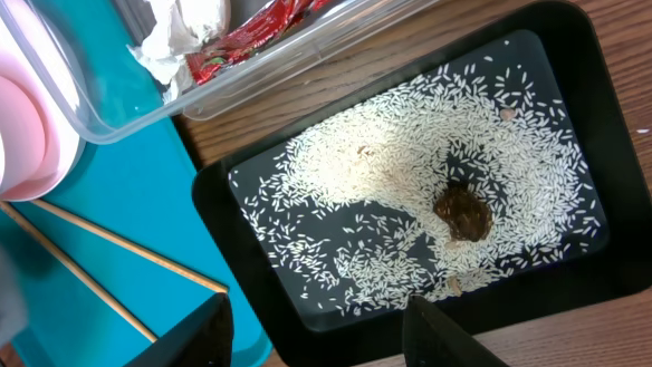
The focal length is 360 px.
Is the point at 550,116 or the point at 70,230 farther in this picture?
the point at 70,230

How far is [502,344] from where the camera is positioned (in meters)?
0.30

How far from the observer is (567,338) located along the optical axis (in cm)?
28.4

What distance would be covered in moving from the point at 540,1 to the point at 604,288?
0.19m

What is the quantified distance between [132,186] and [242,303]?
0.15 metres

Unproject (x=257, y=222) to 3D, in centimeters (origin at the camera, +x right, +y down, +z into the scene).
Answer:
(-5.8, 3.3, 30.5)

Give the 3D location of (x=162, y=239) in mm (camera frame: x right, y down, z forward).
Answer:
(-151, 51, 329)

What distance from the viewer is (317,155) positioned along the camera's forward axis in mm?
280

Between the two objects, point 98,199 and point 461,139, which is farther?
point 98,199

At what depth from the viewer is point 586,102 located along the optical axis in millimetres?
233

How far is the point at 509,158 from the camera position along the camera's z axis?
0.843 feet

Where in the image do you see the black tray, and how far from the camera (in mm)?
(598, 261), 263 mm

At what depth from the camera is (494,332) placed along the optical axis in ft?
0.97

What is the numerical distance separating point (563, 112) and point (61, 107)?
0.31 meters

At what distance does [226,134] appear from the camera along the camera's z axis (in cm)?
29.3

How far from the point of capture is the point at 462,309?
0.935 feet

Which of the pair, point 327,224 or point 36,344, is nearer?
point 327,224

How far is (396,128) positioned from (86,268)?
0.33 metres
